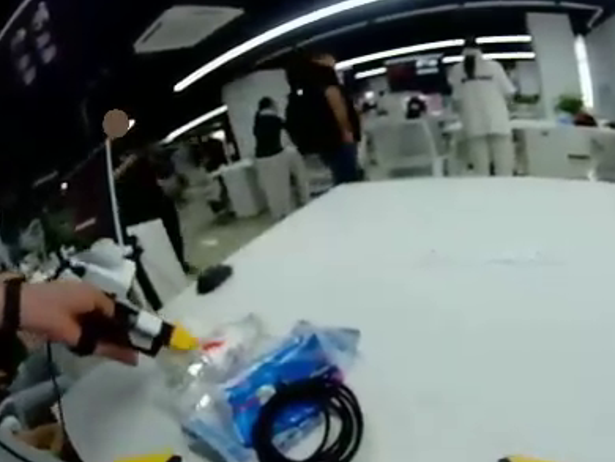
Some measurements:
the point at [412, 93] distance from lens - 301.8 cm
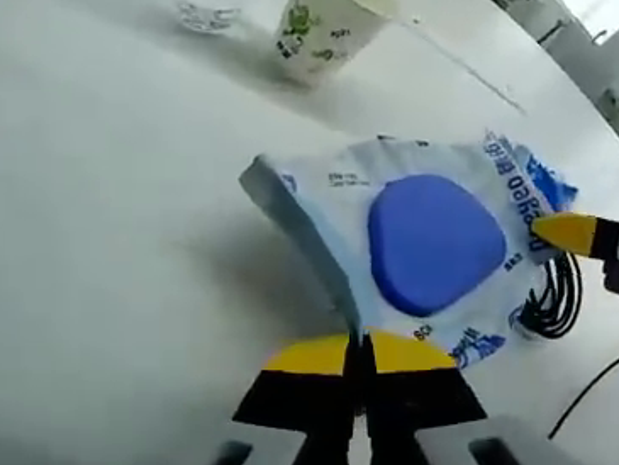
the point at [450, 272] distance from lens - 15.9 cm
